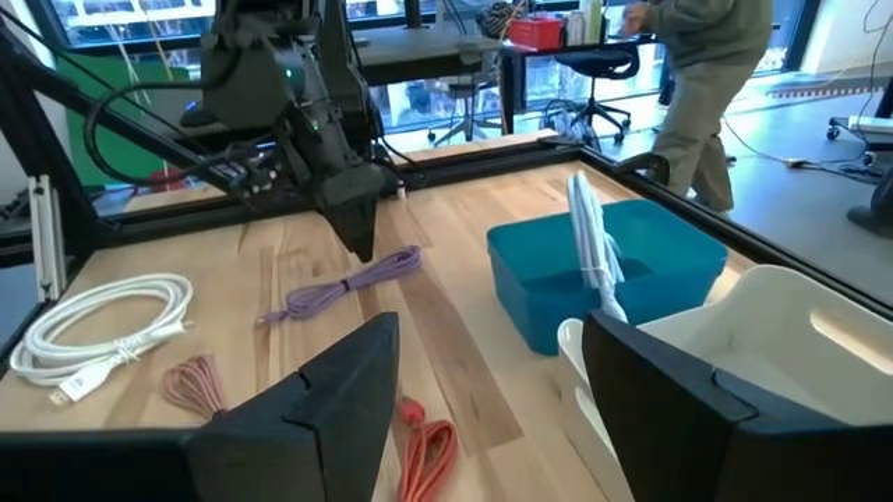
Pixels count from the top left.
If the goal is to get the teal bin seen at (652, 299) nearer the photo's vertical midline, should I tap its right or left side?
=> Right.
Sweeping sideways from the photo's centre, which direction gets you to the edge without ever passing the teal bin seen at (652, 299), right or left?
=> Left.
